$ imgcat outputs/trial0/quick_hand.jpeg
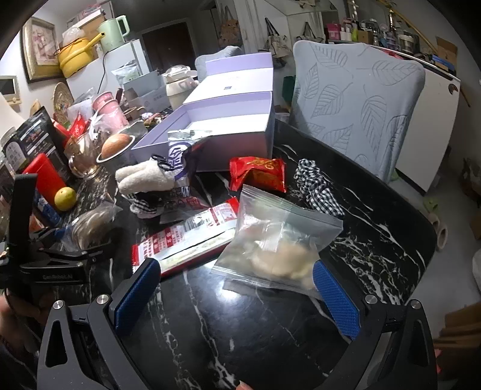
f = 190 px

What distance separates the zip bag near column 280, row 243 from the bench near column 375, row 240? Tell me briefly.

The distance is about 11 cm.

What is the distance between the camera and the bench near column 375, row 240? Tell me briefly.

15 cm or so.

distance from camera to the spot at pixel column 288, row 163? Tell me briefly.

Close to 25 cm.

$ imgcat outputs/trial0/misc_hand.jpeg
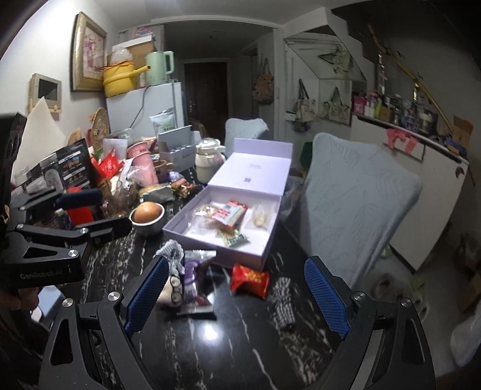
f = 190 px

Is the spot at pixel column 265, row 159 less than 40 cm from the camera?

no

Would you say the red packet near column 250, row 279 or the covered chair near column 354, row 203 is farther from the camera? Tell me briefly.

The covered chair lies farther out.

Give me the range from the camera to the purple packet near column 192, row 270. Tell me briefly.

Depth: 29 cm.

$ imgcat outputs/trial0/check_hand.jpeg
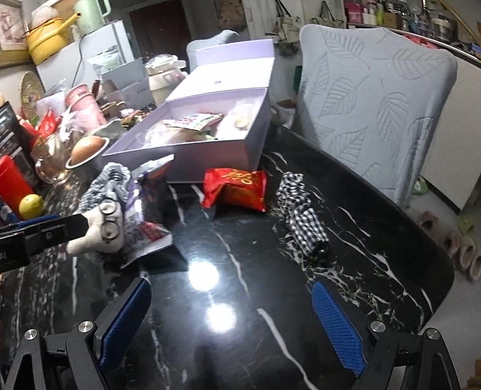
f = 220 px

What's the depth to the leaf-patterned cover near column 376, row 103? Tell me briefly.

The leaf-patterned cover near column 376, row 103 sits about 40 cm away.

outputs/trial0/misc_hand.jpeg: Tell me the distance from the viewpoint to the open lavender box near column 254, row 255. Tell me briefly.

Roughly 32 cm.

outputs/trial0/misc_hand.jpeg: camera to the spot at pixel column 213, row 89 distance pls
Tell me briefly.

Roughly 336 cm.

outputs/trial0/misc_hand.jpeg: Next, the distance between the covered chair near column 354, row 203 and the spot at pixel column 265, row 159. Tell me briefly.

34 cm

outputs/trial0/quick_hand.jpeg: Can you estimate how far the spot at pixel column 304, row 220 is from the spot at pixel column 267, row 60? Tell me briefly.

57 cm

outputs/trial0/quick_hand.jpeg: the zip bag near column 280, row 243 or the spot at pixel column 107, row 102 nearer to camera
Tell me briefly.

the zip bag near column 280, row 243

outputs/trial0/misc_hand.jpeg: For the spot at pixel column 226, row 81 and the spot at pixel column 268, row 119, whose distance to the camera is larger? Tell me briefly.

It would be the spot at pixel column 226, row 81.

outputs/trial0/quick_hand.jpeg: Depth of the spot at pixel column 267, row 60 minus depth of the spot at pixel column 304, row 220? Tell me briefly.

Just about 31 cm.

